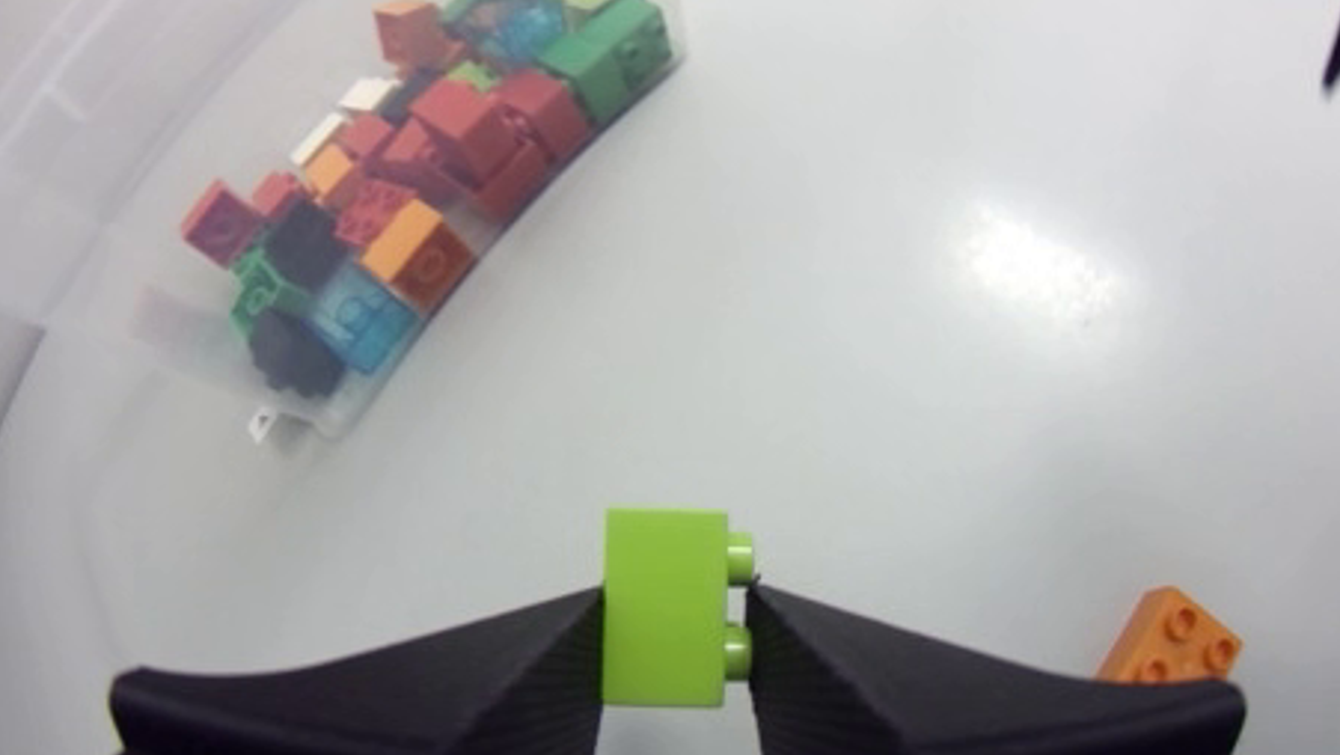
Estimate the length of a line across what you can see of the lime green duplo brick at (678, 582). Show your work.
Actual size ≈ 3.3 cm
Endpoints: (678, 509), (678, 708)
Size in the image = 708 - 509 = 199 px
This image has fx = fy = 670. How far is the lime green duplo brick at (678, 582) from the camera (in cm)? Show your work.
Distance = focal length * actual size / size in the image = 670 * 3.3 / 199 = 11.1 cm
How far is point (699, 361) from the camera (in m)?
0.217
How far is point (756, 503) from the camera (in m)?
0.197
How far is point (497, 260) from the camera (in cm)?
25.5
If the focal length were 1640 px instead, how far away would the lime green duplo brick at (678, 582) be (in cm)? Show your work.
Distance = focal length * actual size / size in the image = 1640 * 3.3 / 199 = 27.2 cm
